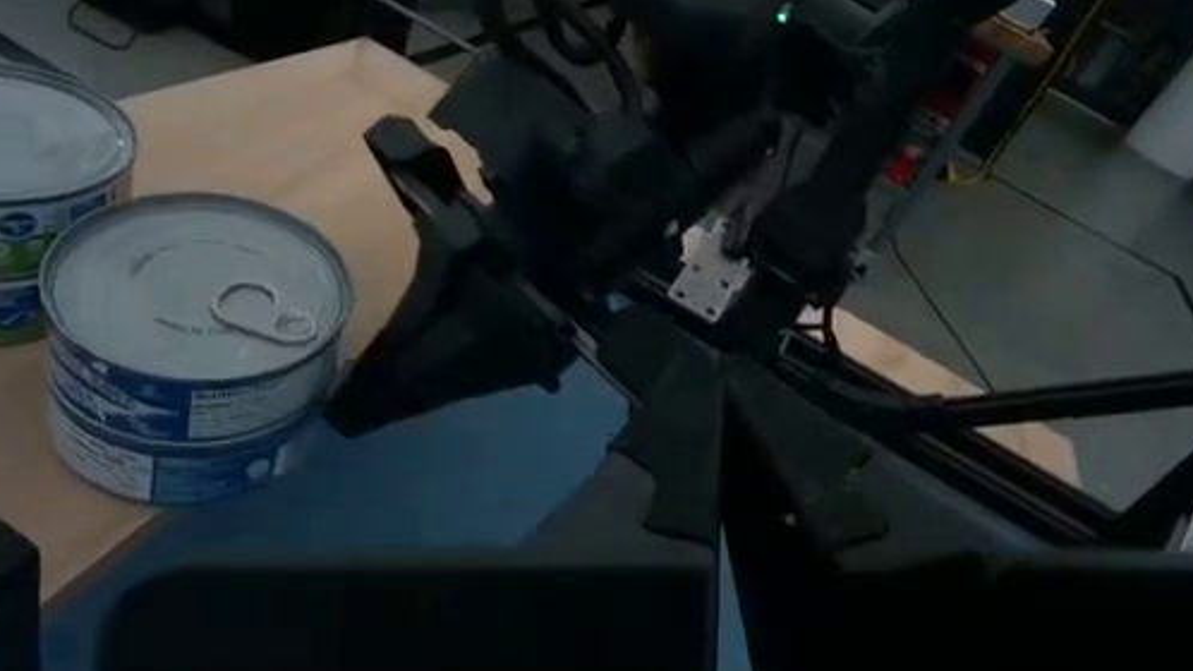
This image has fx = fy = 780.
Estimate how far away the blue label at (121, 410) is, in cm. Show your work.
Actual span ~ 4.2 cm
Edge pixels: (51, 377), (183, 440)
Span in pixels = sqrt((183 - 51)**2 + (440 - 377)**2) = 146 px
Depth = focal length * actual span / span in pixels = 780 * 4.2 / 146 = 22.4 cm
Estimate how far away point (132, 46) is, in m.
2.23
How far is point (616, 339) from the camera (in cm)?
24.9
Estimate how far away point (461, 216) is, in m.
0.29
